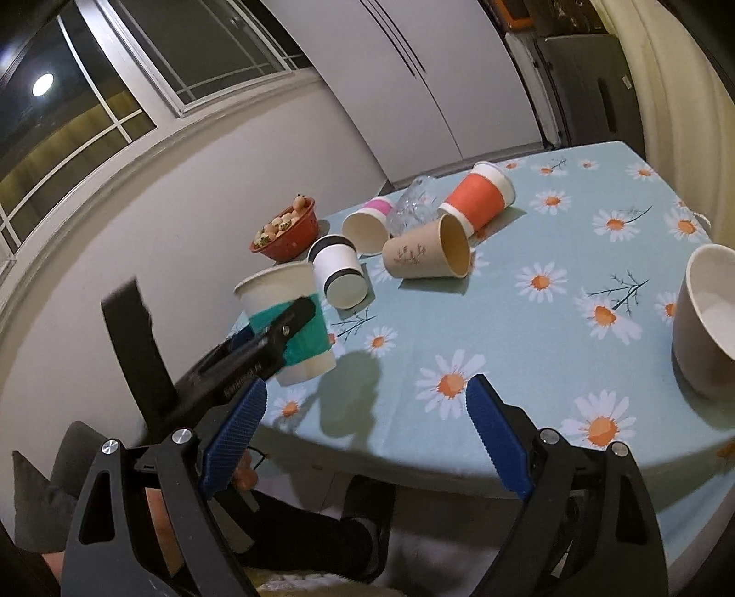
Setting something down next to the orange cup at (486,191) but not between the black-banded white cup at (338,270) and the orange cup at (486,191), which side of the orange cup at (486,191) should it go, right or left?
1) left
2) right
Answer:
2
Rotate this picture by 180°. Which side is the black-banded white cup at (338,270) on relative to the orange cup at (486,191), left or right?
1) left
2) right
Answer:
2
